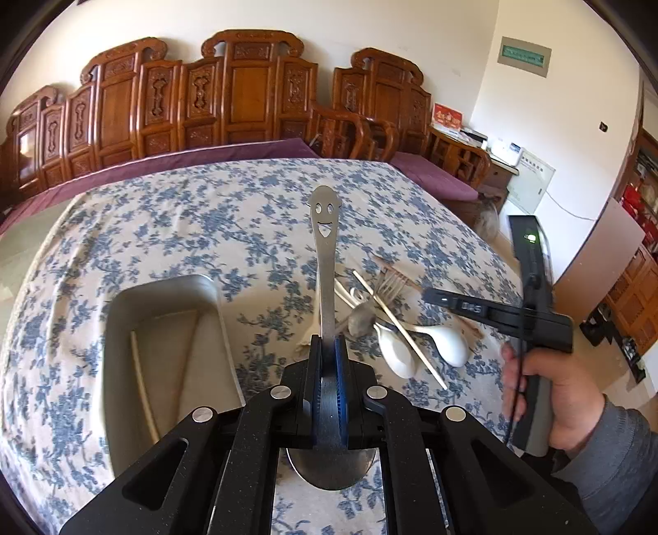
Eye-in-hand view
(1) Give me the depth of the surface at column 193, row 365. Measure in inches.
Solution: ~8.5 inches
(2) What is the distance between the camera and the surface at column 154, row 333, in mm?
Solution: ~226 millimeters
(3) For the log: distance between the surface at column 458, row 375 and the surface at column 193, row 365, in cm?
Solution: ~29.3 centimeters
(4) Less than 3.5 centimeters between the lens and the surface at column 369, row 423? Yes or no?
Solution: No
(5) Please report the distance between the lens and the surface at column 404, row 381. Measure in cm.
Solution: ~24.6 centimeters
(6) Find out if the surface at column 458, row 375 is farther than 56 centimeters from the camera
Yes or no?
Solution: No
